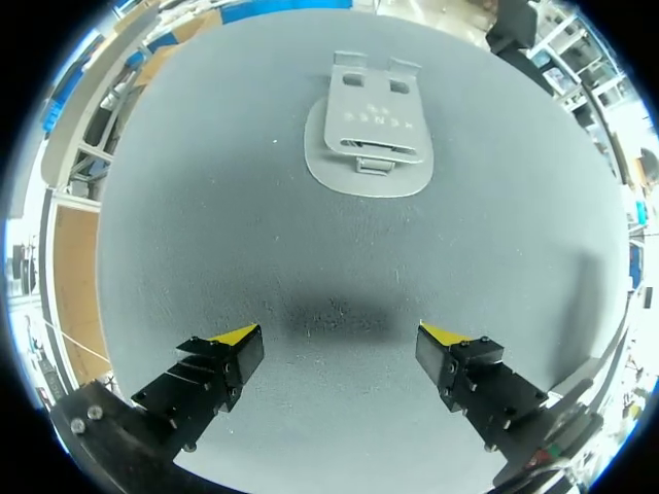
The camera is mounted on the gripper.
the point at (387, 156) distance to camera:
11 cm
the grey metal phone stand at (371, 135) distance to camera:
10 cm
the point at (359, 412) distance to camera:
12 cm
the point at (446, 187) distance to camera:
13 cm
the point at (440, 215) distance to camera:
13 cm
